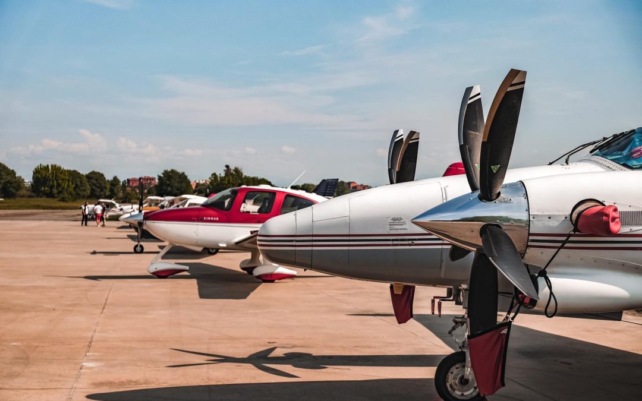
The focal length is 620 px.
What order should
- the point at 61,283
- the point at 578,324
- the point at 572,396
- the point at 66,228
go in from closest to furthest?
the point at 572,396
the point at 578,324
the point at 61,283
the point at 66,228

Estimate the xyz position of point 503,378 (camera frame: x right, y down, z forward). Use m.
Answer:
(1.49, 1.45, 5.03)

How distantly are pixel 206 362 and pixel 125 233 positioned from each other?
28.4 meters

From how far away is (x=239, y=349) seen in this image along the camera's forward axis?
7.93m

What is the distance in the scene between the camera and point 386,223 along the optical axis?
660 cm

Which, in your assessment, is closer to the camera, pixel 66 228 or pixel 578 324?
pixel 578 324

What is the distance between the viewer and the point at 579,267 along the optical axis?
5309 mm

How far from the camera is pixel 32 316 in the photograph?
388 inches

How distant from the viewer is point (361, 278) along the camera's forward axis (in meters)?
6.82

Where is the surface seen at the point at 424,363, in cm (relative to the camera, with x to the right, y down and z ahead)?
(123, 195, 735)

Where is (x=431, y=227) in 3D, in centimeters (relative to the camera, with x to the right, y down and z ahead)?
(92, 22, 515)

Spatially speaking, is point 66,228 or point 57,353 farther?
point 66,228

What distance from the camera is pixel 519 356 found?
25.6 feet

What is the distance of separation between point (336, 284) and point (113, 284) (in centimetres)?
514

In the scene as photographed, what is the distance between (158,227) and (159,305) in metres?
3.79

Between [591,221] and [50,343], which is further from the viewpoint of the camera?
[50,343]

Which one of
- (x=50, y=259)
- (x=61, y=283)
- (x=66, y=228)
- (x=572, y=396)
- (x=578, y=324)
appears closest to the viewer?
(x=572, y=396)

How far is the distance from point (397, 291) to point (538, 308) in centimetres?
214

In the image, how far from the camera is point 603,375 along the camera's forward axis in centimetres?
695

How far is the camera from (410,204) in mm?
6602

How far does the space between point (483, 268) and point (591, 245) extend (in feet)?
3.09

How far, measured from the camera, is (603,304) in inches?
205

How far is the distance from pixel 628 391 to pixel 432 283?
2.25 metres
